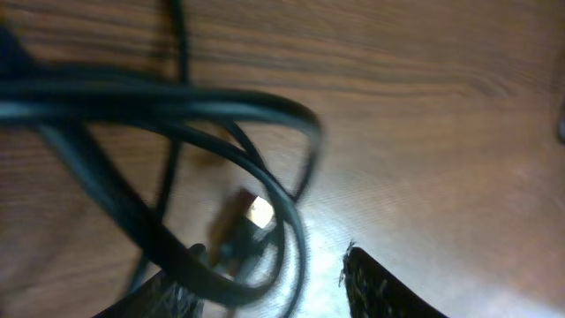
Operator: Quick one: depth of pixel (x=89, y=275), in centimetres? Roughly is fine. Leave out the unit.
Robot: 12
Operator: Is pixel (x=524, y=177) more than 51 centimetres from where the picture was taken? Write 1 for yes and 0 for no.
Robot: 0
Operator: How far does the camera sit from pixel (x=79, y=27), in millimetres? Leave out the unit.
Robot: 112
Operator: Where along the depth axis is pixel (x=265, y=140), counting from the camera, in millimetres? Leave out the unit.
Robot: 156
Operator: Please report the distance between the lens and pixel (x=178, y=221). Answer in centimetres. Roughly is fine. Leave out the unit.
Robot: 14
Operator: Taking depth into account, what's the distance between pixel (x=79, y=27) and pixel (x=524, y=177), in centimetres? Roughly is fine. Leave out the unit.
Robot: 43
